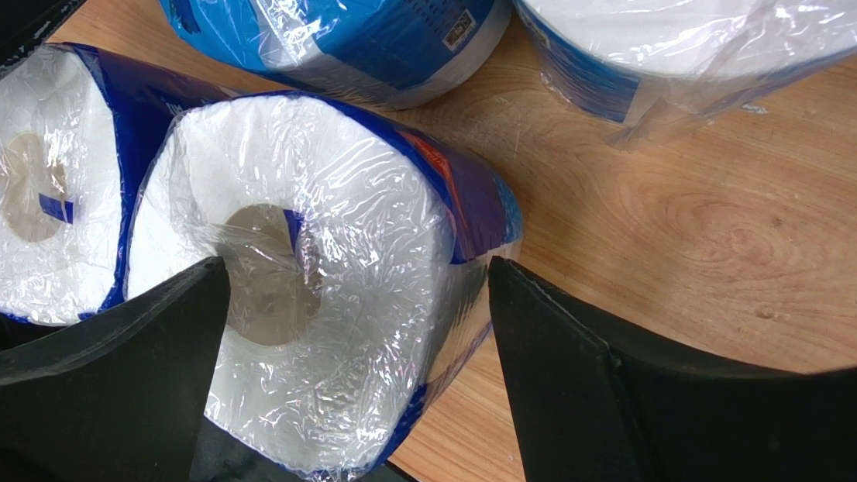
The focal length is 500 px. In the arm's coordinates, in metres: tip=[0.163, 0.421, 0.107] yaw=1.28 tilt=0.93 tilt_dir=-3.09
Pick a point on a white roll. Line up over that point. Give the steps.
White roll: pixel (690, 22)
Spot straight below the gripper: (356, 272)
Error right in the picture: about 0.082 m
Error up in the picture: about 0.057 m
Picture right, in the arm's axes = (cos(yaw), sin(yaw)) = (cos(1.28), sin(1.28)) = (0.287, 0.958)
Picture up, in the arm's axes = (-sin(yaw), cos(yaw)) = (-0.958, 0.287)
Move = error right * picture right + error up * picture up = 0.082 * (0.287, 0.958) + 0.057 * (-0.958, 0.287) = (-0.031, 0.095) m
Target = tip + move = (0.163, 0.421) + (-0.031, 0.095) = (0.132, 0.516) m
Length of the move = sqrt((-0.031)^2 + 0.095^2) = 0.100 m
Lined up before the move (within 0.02 m)? 0.100 >= 0.02, so no
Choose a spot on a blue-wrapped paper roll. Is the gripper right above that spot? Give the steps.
Blue-wrapped paper roll: pixel (363, 18)
Spot straight below the gripper: (356, 272)
Error right in the picture: about 0.011 m
Error up in the picture: about 0.068 m
Picture right, in the arm's axes = (cos(yaw), sin(yaw)) = (cos(1.28), sin(1.28)) = (0.287, 0.958)
Picture up, in the arm's axes = (-sin(yaw), cos(yaw)) = (-0.958, 0.287)
Move = error right * picture right + error up * picture up = 0.011 * (0.287, 0.958) + 0.068 * (-0.958, 0.287) = (-0.062, 0.030) m
Target = tip + move = (0.163, 0.421) + (-0.062, 0.030) = (0.101, 0.451) m
Length of the move = sqrt((-0.062)^2 + 0.030^2) = 0.069 m
Lined up (within 0.02 m)? 0.069 >= 0.02, so no
